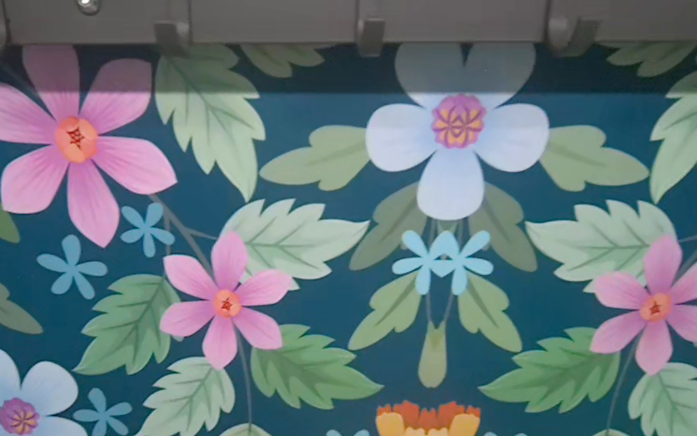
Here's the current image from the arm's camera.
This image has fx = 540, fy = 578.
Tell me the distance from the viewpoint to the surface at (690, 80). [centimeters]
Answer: 28.1 cm
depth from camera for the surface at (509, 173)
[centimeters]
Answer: 28.8 cm
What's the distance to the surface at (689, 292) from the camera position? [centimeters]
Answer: 31.2 cm
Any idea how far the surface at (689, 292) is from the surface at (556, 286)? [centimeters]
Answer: 7.3 cm
